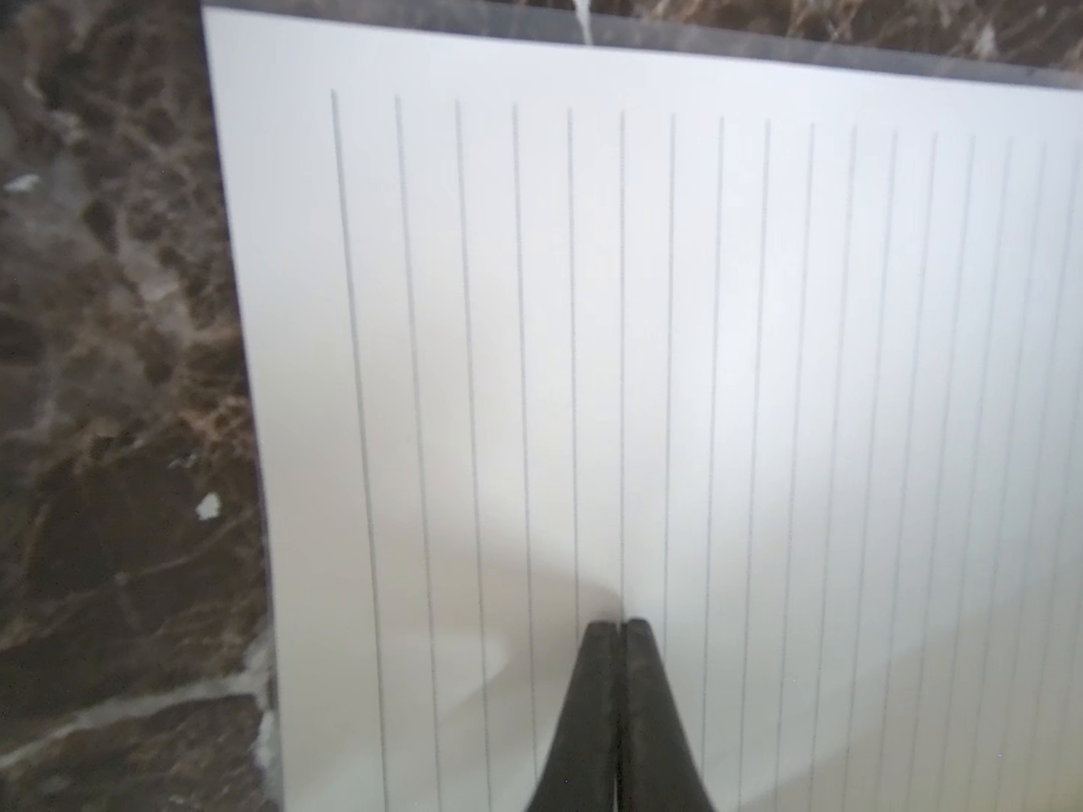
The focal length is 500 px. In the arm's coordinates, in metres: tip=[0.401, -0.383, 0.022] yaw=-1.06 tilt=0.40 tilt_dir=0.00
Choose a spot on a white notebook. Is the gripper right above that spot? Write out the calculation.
White notebook: at (845, 371)
Spot straight below the gripper: (610, 630)
Offset right in the image ≈ 0.047 m
Offset up in the image ≈ 0.048 m
Image right, in the arm's axes = (cos(yaw), sin(yaw)) = (cos(-1.06), sin(-1.06)) = (0.489, -0.872)
Image up, in the arm's axes = (-sin(yaw), cos(yaw)) = (0.872, 0.489)
Move = offset right * image right + offset up * image up = 0.047 * (0.489, -0.872) + 0.048 * (0.872, 0.489) = (0.065, -0.018) m
Target = tip + move = (0.401, -0.383) + (0.065, -0.018) = (0.466, -0.401) m
Distance to move = sqrt(0.065^2 + (-0.018)^2) = 0.067 m
Lined up (within 0.02 m)? 0.067 >= 0.02, so no
